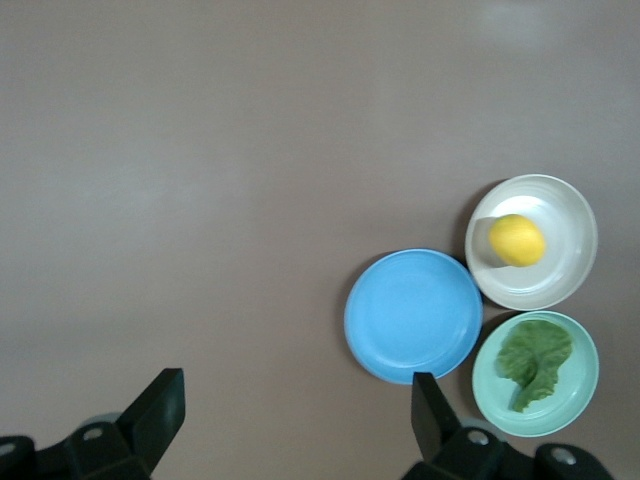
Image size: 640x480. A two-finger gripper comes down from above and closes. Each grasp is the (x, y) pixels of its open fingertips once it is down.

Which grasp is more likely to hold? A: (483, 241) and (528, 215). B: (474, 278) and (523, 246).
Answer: A

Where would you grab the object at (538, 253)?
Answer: [[481, 249], [542, 232]]

